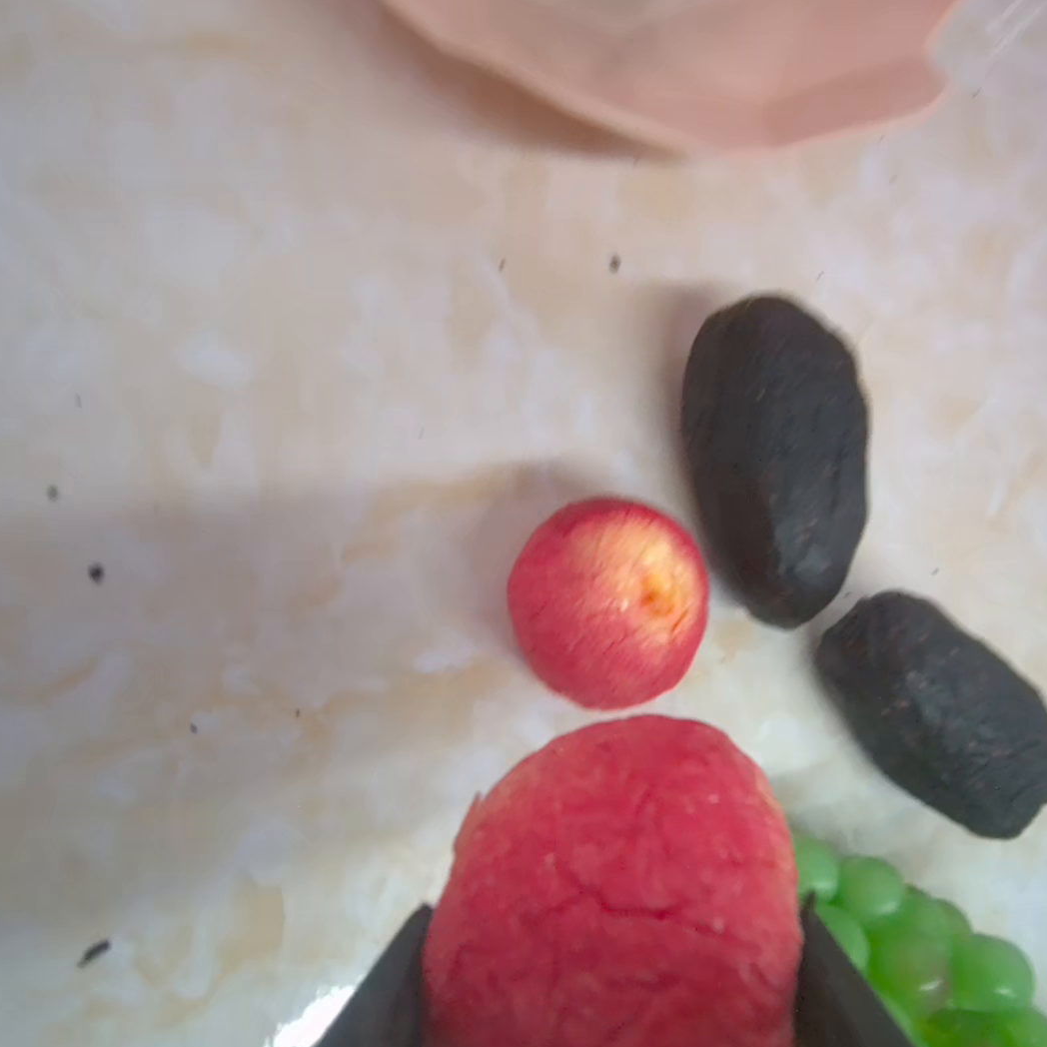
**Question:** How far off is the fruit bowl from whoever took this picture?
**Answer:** From where the picture was taken, the fruit bowl is about 0.226m away.

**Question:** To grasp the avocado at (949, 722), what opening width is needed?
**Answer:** The width of the avocado at (949, 722) is 0.050m.

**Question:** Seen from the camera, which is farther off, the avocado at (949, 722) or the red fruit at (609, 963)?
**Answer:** In this photo, of the avocado at (949, 722) and the red fruit at (609, 963), the more distant one is the avocado.

